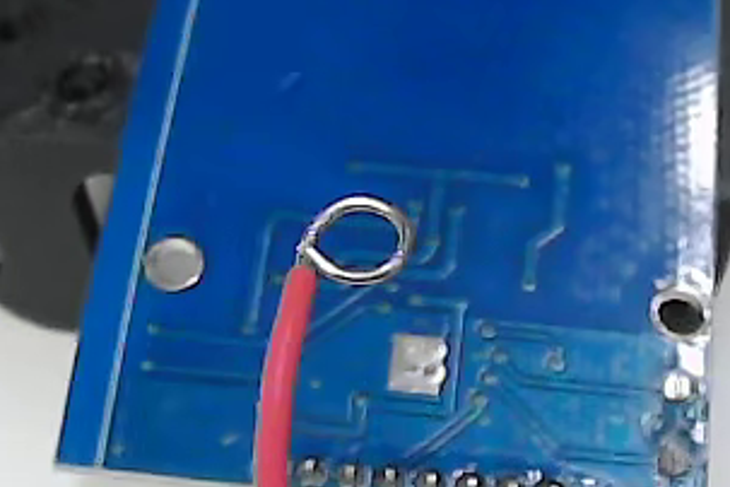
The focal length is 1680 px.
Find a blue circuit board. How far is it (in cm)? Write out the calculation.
Pixel: (451, 32)
Edge pixels: (122, 162), (714, 187)
Size in the image = √((714 − 122)² + (187 − 162)²) = 593 px
Real size ≈ 8.7 cm
Distance from the camera = focal length × real size ÷ size in the image = 1680 × 8.7 ÷ 593 = 24.6 cm
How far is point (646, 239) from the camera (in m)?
0.235
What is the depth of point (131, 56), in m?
0.253
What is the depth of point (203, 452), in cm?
22.1
